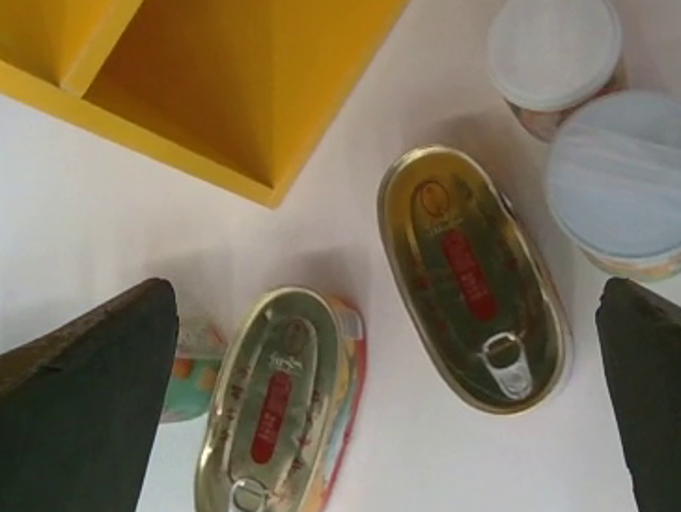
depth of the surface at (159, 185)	20.4 inches
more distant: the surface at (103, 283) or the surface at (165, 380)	the surface at (103, 283)
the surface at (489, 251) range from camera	14.4 inches
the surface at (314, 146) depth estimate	18.3 inches
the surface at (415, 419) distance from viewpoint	16.2 inches
